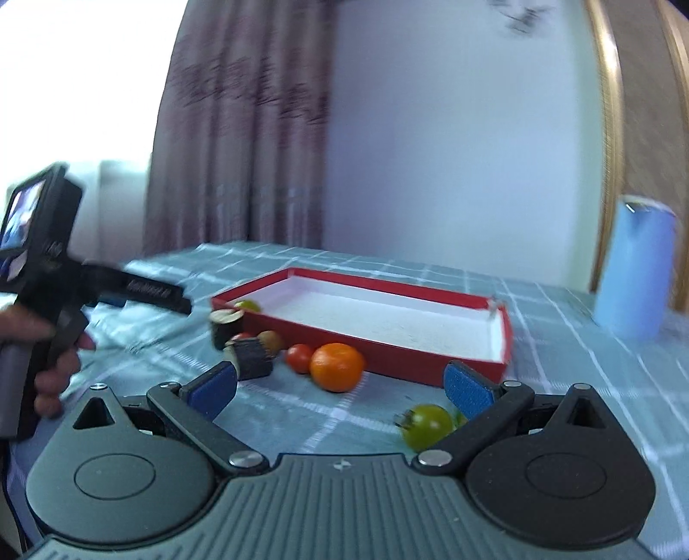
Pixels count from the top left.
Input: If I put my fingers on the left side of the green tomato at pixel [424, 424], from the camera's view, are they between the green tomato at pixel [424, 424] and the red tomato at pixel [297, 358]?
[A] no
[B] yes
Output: B
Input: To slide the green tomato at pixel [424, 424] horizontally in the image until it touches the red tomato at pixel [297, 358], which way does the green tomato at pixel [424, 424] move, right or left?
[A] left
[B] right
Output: A
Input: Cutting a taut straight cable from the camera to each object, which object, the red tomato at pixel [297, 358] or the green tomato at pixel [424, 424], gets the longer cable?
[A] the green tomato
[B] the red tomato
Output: B
